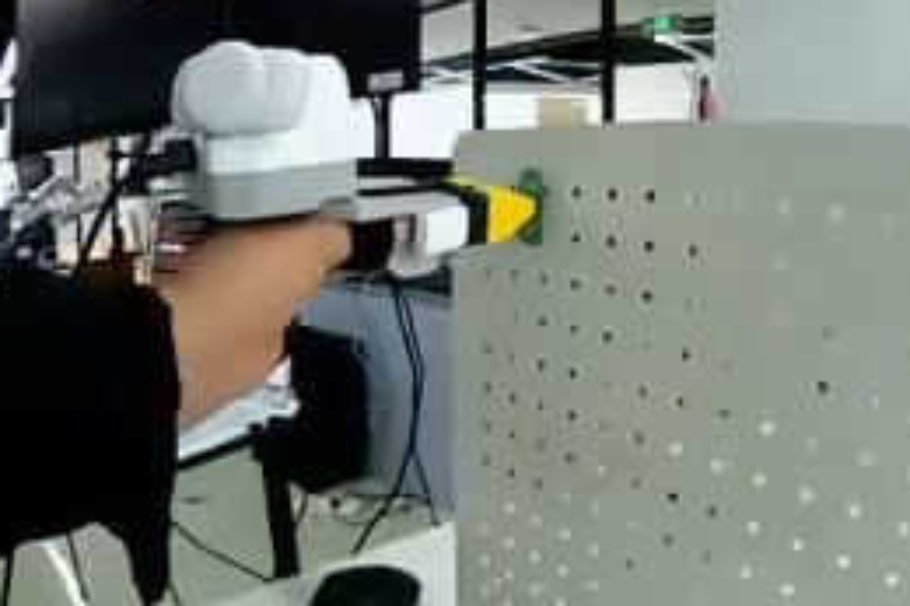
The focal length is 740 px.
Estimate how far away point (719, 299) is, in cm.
33.6
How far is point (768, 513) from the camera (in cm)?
33.3
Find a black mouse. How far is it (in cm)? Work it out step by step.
Position in the image: (355, 600)
Edges: (313, 600), (418, 600)
Size in the image = 418 - 313 = 105 px
Actual size ≈ 8.6 cm
Distance = focal length × actual size / size in the image = 740 × 8.6 / 105 = 60.6 cm
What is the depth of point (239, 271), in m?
0.292
